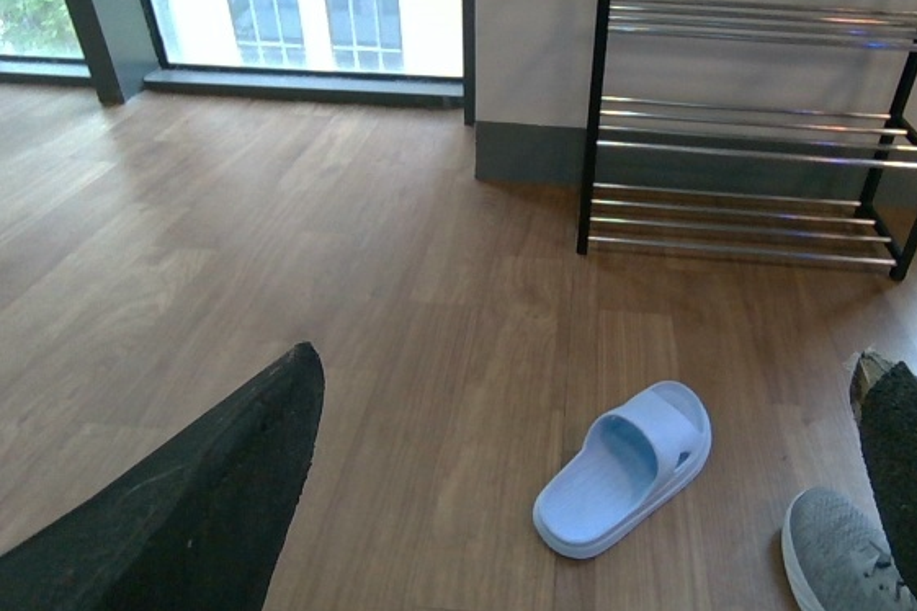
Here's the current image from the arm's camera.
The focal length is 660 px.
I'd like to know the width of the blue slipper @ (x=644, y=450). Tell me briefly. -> About 9.7 centimeters, judging by the image.
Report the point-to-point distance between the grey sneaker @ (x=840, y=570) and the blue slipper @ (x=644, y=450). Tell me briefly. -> About 19.7 centimeters apart.
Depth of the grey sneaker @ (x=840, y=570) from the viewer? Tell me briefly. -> Roughly 55.4 centimeters.
